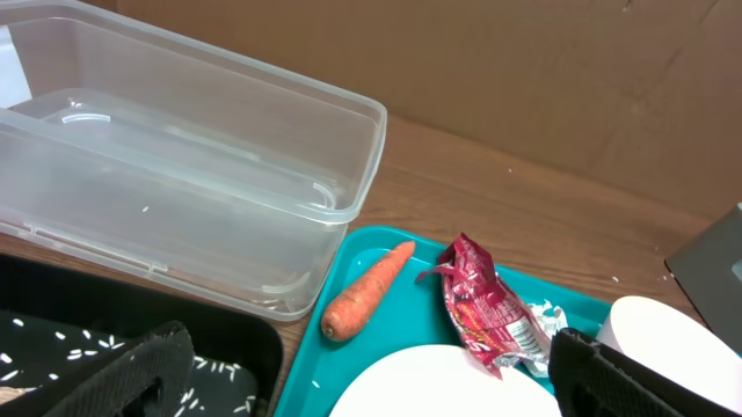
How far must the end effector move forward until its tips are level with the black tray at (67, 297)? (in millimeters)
97

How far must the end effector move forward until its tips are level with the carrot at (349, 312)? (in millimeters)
125

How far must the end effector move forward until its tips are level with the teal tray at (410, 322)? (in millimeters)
157

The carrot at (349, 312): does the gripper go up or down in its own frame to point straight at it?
down

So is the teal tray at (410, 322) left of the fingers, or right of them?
right

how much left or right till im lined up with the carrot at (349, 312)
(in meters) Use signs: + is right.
-0.014

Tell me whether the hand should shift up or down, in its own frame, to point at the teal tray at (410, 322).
down

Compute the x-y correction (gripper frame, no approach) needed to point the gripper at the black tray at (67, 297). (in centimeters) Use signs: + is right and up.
(-17.2, -6.6)

